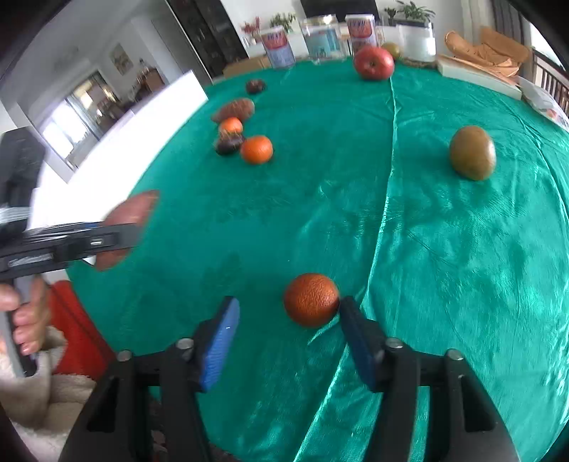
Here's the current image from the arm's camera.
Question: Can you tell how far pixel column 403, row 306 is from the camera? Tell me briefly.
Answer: Maybe 11.8 centimeters.

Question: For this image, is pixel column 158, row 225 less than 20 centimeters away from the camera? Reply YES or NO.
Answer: NO

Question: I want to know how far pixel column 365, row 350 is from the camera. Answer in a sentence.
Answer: Pixel column 365, row 350 sits about 7.3 centimeters away.

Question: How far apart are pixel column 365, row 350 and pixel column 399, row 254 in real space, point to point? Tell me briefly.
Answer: Somewhere around 8.4 centimeters.

